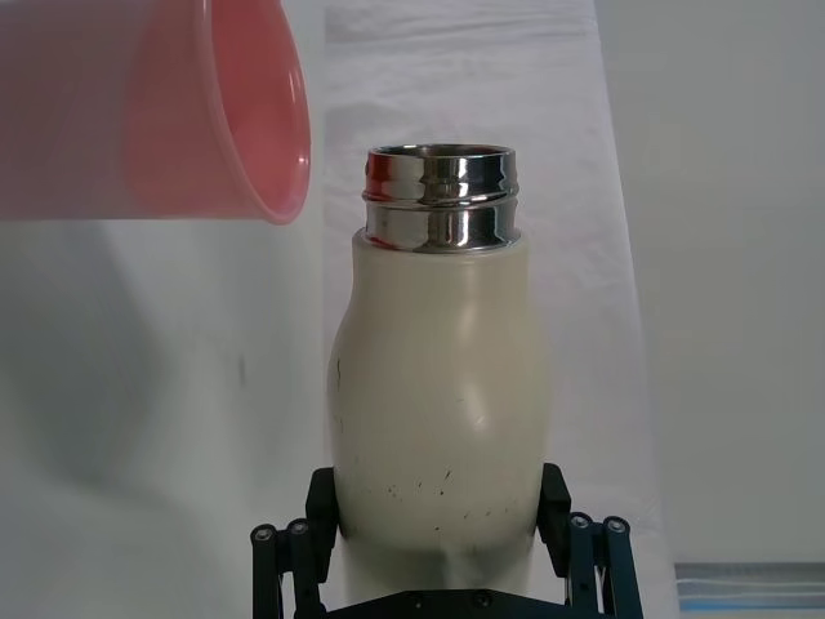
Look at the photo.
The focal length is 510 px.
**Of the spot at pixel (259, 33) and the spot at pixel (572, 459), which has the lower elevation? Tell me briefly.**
The spot at pixel (259, 33) is lower.

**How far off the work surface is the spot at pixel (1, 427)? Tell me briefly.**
Its height is 0.0 cm.

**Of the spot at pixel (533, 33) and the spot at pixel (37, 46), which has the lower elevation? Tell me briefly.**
The spot at pixel (37, 46) is lower.

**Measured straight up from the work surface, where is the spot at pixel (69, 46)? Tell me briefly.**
It's 5.0 cm up.

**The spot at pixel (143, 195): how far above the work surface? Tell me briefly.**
It's 5.5 cm up.

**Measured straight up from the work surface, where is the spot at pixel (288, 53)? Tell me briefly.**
Its height is 8.3 cm.

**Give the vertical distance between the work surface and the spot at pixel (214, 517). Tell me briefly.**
Its height is 0.0 cm.

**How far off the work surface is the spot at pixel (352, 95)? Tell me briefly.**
Its height is 1.8 cm.

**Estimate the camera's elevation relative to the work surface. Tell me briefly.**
The camera is at 13.1 cm.

